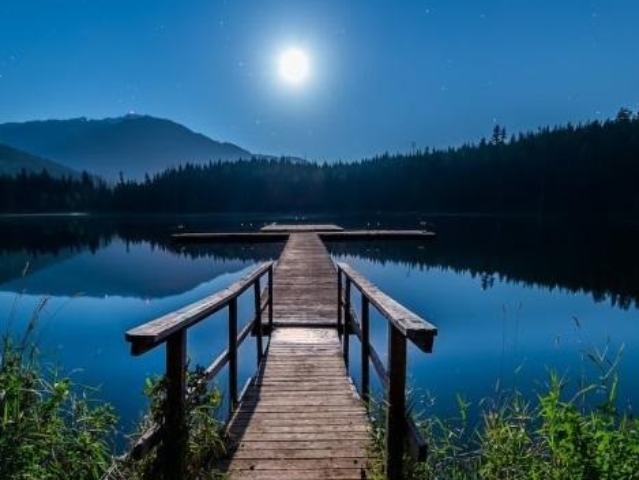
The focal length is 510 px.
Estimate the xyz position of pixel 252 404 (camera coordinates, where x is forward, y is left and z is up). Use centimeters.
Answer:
(599, 81, -199)

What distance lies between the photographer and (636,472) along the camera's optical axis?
2.83 metres

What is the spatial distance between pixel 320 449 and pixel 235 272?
29.6m

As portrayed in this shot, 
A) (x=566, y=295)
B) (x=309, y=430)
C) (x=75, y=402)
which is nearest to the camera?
(x=75, y=402)

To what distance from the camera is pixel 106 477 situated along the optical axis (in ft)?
10.3

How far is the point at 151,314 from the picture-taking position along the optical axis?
68.4ft

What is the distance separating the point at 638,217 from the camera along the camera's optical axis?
83.6 m

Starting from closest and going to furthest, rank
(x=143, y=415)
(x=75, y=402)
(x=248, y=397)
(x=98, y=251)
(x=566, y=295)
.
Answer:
(x=75, y=402) < (x=143, y=415) < (x=248, y=397) < (x=566, y=295) < (x=98, y=251)

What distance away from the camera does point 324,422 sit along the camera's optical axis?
5.47 metres

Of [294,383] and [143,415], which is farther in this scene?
[294,383]

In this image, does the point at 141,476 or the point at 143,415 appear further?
the point at 143,415

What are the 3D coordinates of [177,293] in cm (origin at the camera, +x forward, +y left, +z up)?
(2918, 831, -319)

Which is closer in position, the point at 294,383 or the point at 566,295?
the point at 294,383

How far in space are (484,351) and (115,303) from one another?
681 inches

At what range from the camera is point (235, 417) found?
553cm

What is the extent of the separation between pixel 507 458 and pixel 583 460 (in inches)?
27.1

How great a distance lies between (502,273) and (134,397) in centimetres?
2412

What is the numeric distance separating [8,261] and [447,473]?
128 feet

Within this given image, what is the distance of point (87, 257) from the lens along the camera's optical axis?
4135cm

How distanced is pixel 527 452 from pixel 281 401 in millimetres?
3272

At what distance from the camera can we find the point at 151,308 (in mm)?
22556

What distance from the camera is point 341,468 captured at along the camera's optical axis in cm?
438

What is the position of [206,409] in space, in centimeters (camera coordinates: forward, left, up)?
(448, 103, -155)
